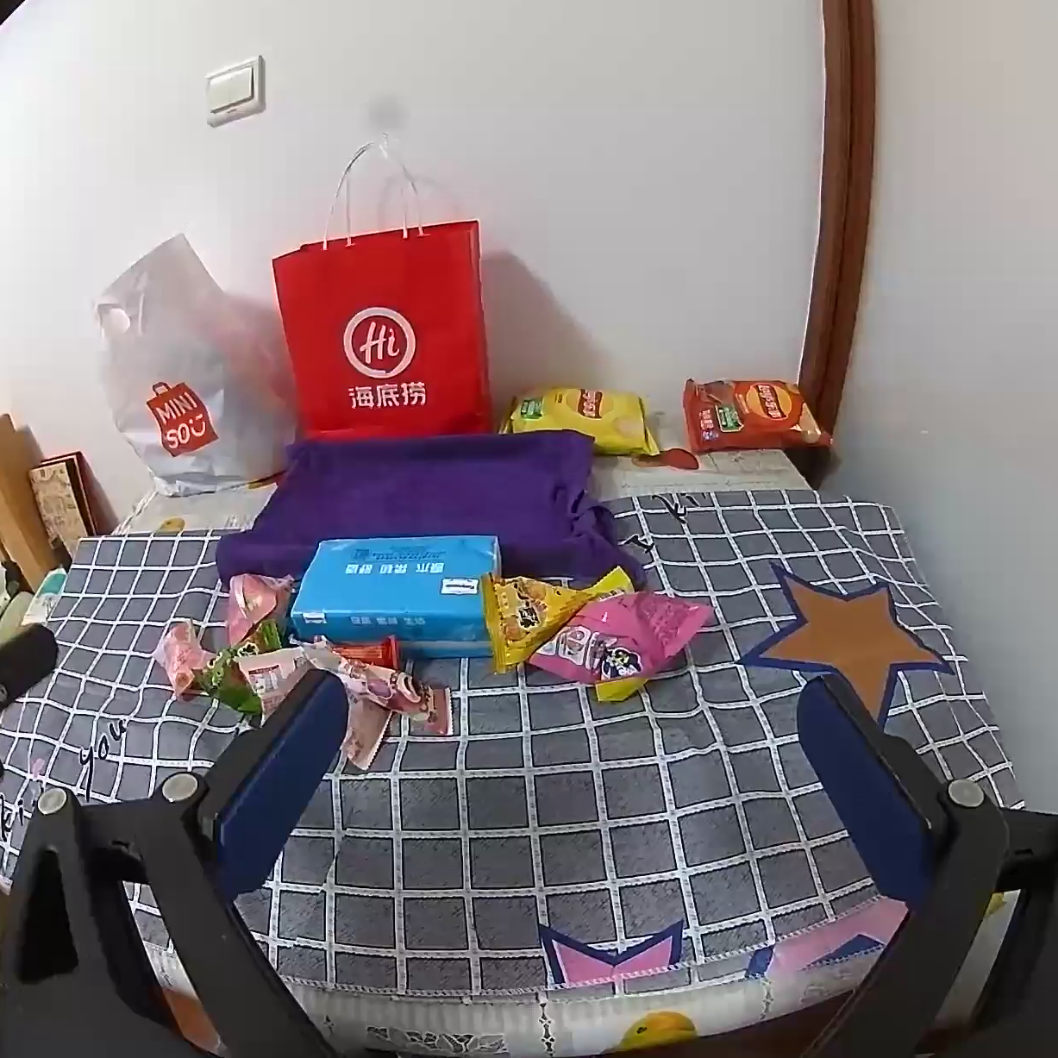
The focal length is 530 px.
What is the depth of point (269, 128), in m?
0.45
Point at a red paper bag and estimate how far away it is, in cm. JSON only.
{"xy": [382, 316], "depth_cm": 52.2}
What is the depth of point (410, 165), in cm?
51.6
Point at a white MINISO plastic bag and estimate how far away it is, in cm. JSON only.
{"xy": [196, 371], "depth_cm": 47.5}
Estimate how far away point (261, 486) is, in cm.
58.6
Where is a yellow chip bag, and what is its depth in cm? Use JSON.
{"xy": [612, 417], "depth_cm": 64.8}
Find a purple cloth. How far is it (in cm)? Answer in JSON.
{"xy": [511, 487], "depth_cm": 57.2}
